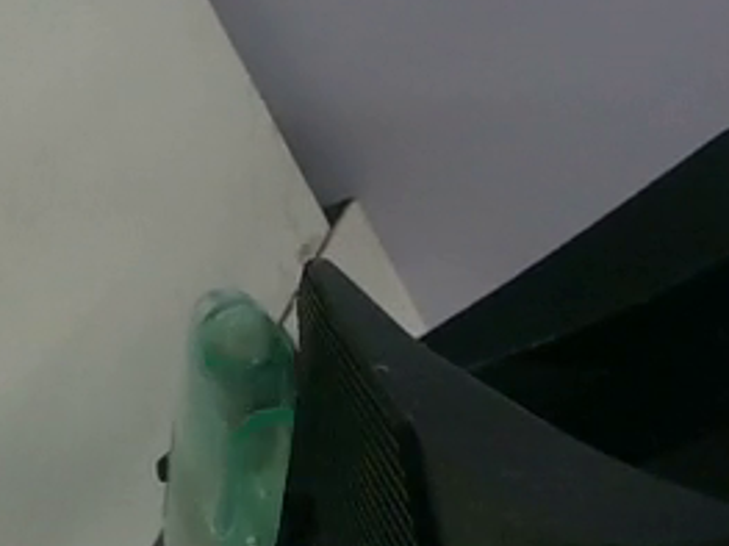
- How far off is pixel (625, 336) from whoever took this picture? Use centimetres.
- Close to 20.5 centimetres.
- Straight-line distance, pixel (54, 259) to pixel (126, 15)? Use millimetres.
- Best guess: 200 millimetres.
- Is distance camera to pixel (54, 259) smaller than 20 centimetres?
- nope
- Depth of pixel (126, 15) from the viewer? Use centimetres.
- Its depth is about 64.2 centimetres.
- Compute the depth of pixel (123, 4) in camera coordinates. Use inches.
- The depth is 25.3 inches.
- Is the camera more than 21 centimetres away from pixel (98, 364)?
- yep
